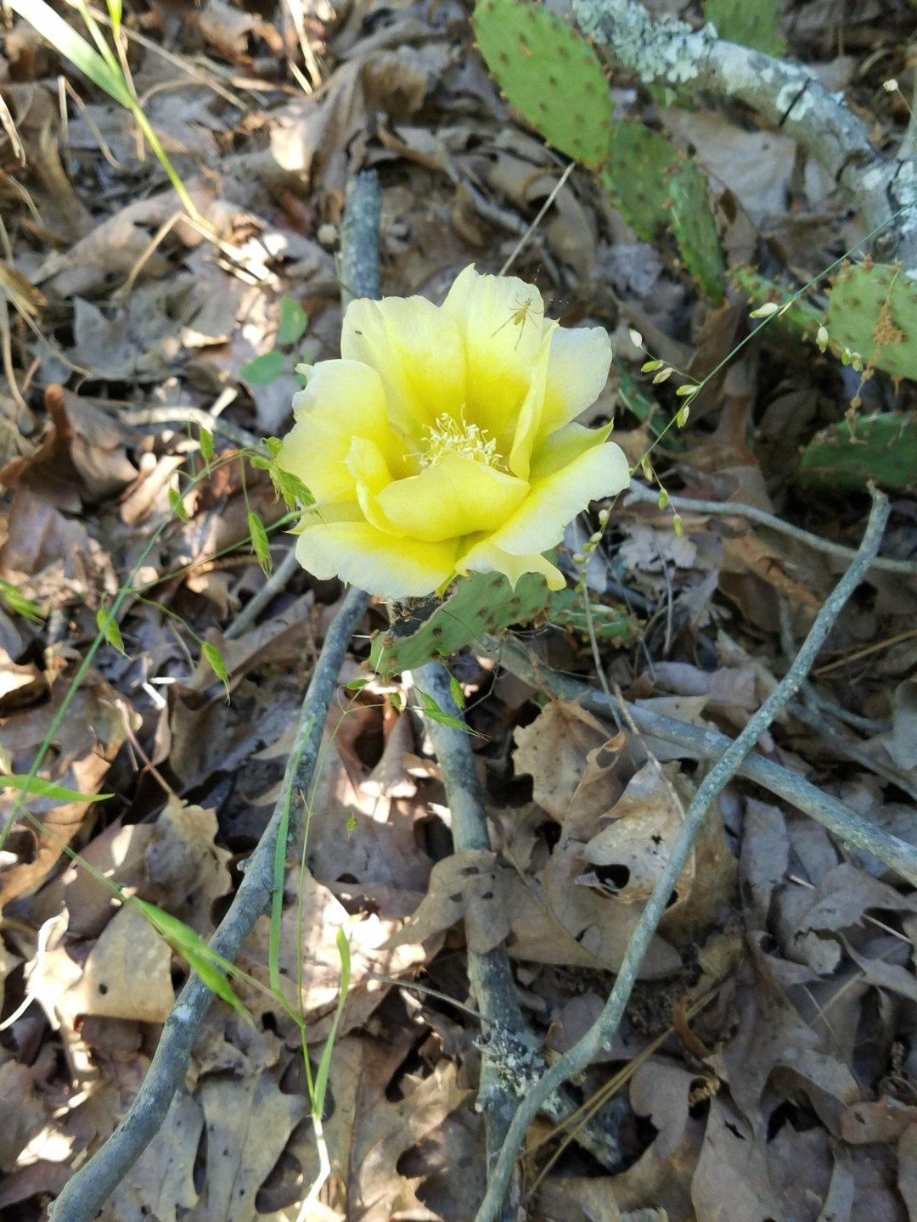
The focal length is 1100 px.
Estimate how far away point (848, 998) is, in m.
0.322
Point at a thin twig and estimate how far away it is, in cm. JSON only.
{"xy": [497, 961], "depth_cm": 32.8}
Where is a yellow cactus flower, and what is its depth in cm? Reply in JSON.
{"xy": [450, 439], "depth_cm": 28.3}
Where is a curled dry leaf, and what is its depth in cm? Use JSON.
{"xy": [641, 838], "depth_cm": 32.5}
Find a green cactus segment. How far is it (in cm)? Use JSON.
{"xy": [456, 619], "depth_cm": 28.7}
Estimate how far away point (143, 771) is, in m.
0.401
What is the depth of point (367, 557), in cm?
25.1
